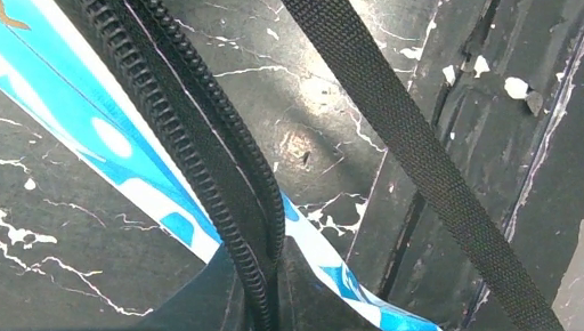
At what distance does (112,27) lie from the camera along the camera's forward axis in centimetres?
7.7

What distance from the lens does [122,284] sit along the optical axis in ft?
0.958

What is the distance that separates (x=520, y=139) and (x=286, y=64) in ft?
0.534

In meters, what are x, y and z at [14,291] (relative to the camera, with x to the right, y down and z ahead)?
(-0.164, 0.074, 0.280)

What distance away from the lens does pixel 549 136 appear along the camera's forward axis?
330 millimetres

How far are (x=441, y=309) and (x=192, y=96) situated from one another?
0.980 feet

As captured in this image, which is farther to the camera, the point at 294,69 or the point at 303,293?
the point at 294,69

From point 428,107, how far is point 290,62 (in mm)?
94

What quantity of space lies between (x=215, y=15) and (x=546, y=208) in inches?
9.85

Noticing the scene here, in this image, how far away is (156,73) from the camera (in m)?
0.082

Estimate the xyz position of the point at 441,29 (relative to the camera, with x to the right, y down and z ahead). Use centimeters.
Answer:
(9.2, -8.3, 31.1)

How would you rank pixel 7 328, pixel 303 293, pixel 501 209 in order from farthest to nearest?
1. pixel 501 209
2. pixel 7 328
3. pixel 303 293

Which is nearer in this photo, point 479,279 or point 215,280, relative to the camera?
point 215,280

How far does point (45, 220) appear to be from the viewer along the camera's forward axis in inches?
10.96

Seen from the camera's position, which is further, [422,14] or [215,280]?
[422,14]

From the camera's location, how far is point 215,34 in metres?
0.283

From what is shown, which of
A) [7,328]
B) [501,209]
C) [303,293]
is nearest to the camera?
[303,293]

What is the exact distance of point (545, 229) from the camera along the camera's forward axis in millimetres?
340

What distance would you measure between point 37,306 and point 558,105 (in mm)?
351

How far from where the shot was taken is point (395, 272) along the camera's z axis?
1.084ft

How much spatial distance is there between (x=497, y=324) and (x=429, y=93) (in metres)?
0.167

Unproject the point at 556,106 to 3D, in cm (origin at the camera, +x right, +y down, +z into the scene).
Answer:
(17.2, -3.8, 33.0)

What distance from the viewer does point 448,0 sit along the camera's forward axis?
1.013 ft
